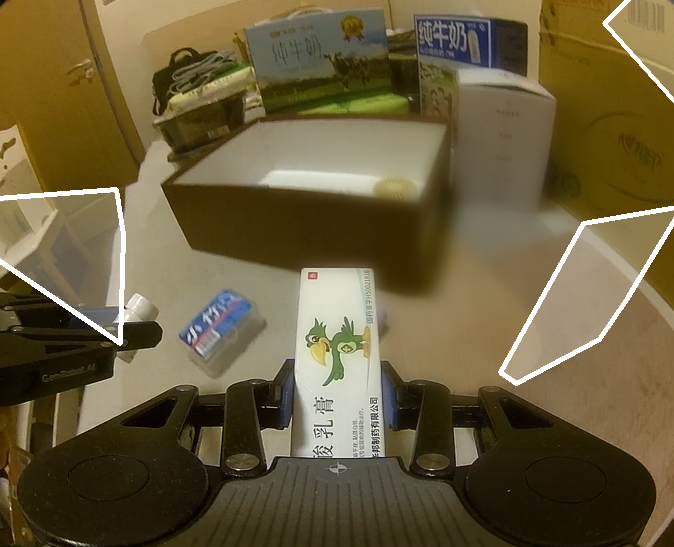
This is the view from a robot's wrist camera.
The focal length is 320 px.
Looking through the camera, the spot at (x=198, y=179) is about 44.1 centimeters away.
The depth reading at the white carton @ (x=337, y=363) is 12.5 centimeters.
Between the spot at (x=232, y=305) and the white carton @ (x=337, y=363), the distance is 22.4 centimeters.
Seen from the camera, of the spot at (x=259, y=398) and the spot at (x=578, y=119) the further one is the spot at (x=578, y=119).
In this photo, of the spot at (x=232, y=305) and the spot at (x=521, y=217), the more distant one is the spot at (x=521, y=217).
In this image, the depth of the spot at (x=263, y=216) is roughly 33.9 centimeters.
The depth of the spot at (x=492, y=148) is 37.3 centimeters.
